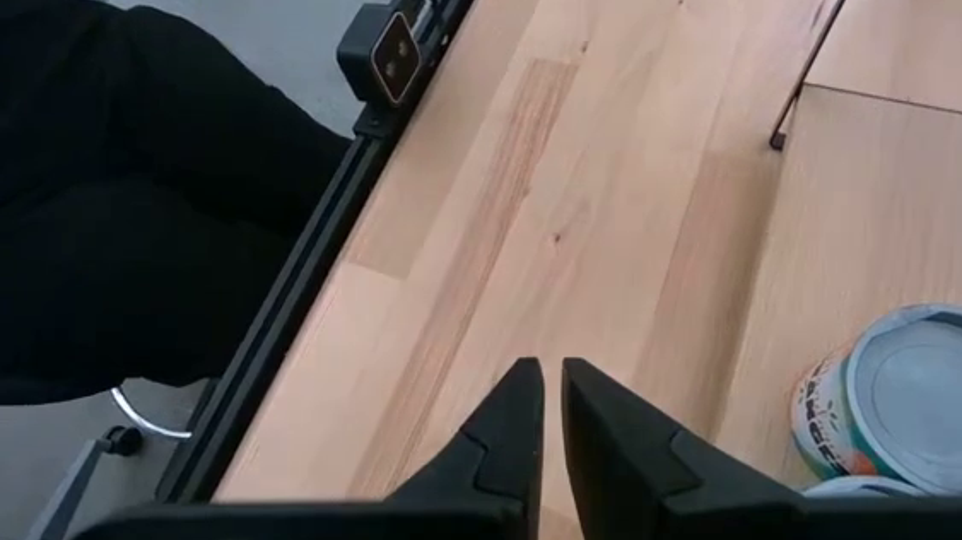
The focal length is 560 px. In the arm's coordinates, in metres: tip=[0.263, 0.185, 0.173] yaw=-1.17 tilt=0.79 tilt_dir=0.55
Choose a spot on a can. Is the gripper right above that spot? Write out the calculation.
Can: at (921, 405)
Where the gripper would land: (579, 482)
Offset right in the image ≈ 0.114 m
Offset up in the image ≈ 0.013 m
Image right, in the arm's axes = (cos(yaw), sin(yaw)) = (cos(-1.17), sin(-1.17)) = (0.390, -0.921)
Image up, in the arm's axes = (-sin(yaw), cos(yaw)) = (0.921, 0.390)
Move = offset right * image right + offset up * image up = 0.114 * (0.390, -0.921) + 0.013 * (0.921, 0.390) = (0.056, -0.100) m
Goal = tip + move = (0.263, 0.185) + (0.056, -0.100) = (0.319, 0.085) m
Length of the move = sqrt(0.056^2 + (-0.100)^2) = 0.115 m
Lined up (within 0.02 m)? 0.115 >= 0.02, so no
